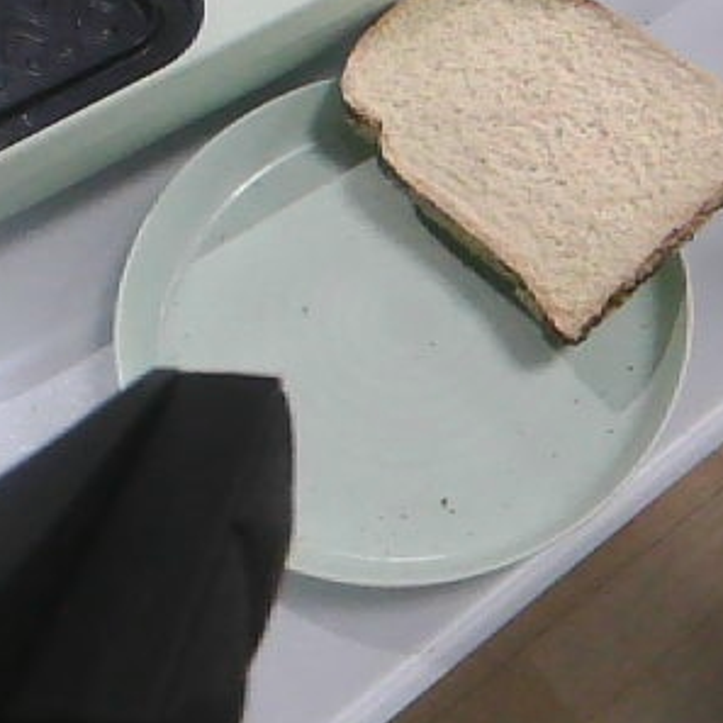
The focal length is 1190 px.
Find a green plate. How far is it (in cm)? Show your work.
Position in the image: (463, 436)
Edge pixels: (139, 239), (622, 481)
Size in pixels = √((622 − 139)² + (481 − 239)²) = 540 px
True size ≈ 17.6 cm
Distance from the camera = focal length × true size ÷ size in pixels = 1190 × 17.6 ÷ 540 = 38.8 cm
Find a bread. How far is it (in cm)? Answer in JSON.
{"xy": [544, 127], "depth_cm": 41.7}
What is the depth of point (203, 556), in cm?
8.6
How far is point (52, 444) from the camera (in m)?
0.097
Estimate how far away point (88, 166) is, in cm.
39.4
